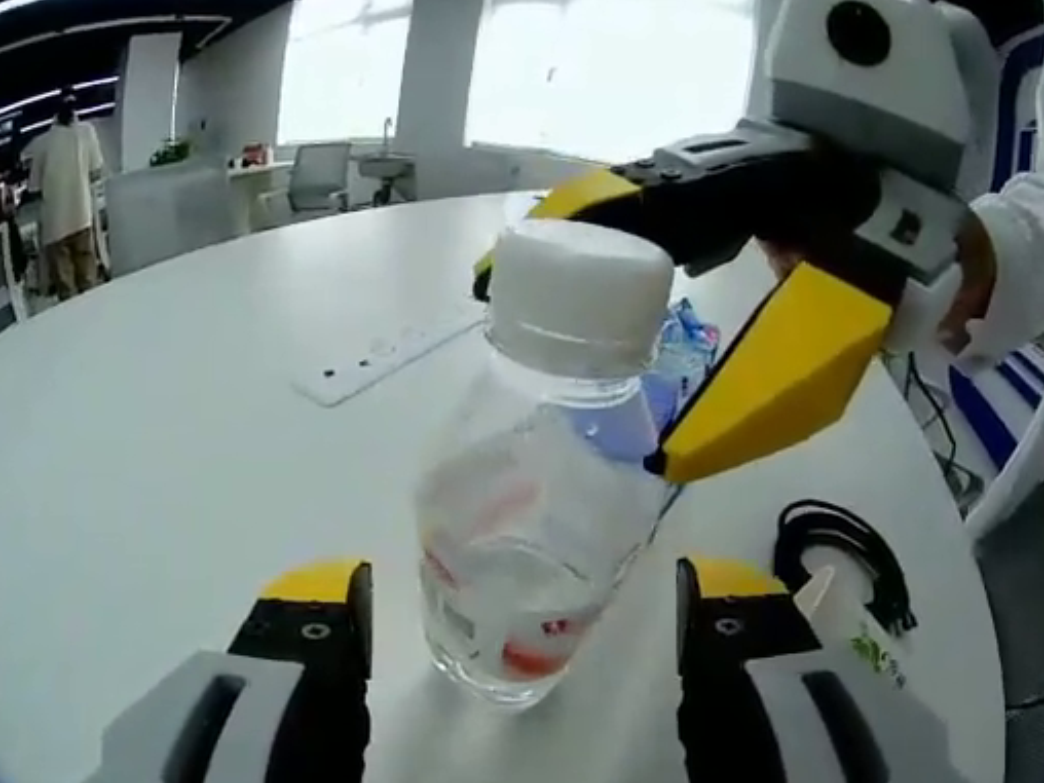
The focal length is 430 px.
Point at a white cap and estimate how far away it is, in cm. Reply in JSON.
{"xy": [578, 290], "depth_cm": 6.3}
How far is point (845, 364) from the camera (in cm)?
7.1
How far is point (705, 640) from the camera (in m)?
0.069
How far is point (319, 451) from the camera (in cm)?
25.9
